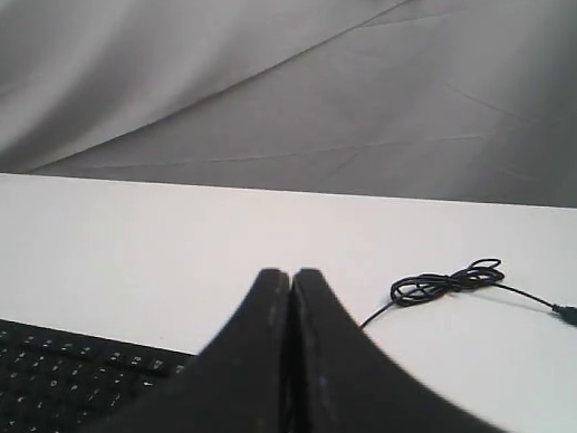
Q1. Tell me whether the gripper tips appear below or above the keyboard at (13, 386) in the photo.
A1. Above

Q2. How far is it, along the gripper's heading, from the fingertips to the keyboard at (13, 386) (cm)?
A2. Approx. 23.9 centimeters

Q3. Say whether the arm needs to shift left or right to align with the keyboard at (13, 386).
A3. Left

